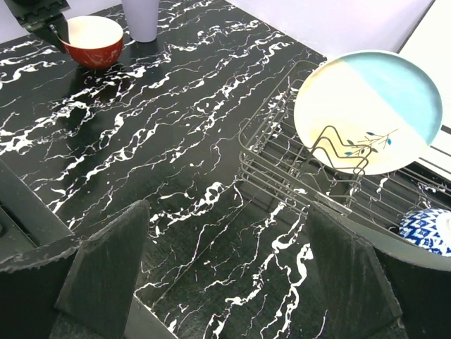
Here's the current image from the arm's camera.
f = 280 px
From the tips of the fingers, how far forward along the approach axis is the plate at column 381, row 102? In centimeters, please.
In the gripper's forward direction, the gap from the tips to the plate at column 381, row 102 measures 25.9 centimeters.
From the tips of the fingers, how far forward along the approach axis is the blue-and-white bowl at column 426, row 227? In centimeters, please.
In the gripper's forward direction, the gap from the tips to the blue-and-white bowl at column 426, row 227 measures 11.0 centimeters.
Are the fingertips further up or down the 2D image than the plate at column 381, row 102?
The fingertips are further down in the 2D image.
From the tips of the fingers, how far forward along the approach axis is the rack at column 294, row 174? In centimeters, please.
In the gripper's forward direction, the gap from the tips to the rack at column 294, row 174 measures 22.9 centimeters.
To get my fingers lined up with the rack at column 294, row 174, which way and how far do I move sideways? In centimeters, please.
Measured sideways from the fingers, the position of the rack at column 294, row 174 is 12.0 centimeters to the right.
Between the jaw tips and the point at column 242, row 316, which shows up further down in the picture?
In the picture, the point at column 242, row 316 appears further down.
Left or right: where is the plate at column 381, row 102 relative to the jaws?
Relative to the end effector, the plate at column 381, row 102 falls on the right.
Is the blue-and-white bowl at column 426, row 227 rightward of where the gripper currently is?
Yes
